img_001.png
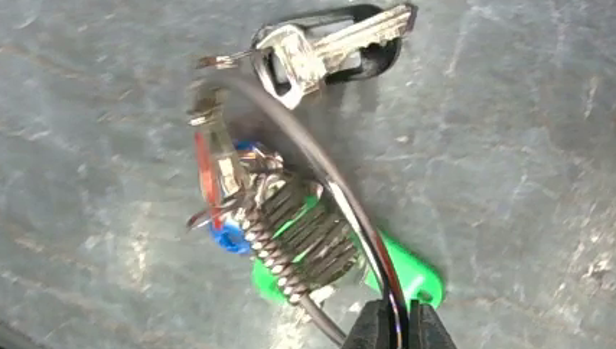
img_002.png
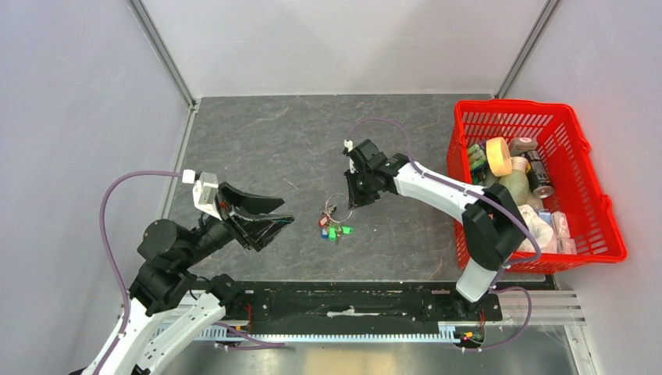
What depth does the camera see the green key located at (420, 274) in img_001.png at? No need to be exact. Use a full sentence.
The depth of the green key located at (420, 274) in img_001.png is 21 cm.
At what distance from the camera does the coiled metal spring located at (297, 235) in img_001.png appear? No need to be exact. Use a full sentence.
By my estimate, the coiled metal spring located at (297, 235) in img_001.png is 20 cm from the camera.
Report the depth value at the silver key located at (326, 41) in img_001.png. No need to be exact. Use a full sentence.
From where the picture was taken, the silver key located at (326, 41) in img_001.png is about 20 cm away.
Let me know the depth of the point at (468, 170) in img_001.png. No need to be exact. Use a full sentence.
The range from the camera to the point at (468, 170) in img_001.png is 20 cm.
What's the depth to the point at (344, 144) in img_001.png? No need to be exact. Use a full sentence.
The point at (344, 144) in img_001.png is at a depth of 22 cm.
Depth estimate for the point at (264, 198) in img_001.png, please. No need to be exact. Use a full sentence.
By my estimate, the point at (264, 198) in img_001.png is 20 cm from the camera.
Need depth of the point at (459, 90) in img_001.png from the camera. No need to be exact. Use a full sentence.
The image puts the point at (459, 90) in img_001.png at a depth of 19 cm.
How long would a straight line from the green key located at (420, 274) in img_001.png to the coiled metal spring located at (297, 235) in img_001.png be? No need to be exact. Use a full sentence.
The segment joining the green key located at (420, 274) in img_001.png and the coiled metal spring located at (297, 235) in img_001.png has a length of 5 cm.
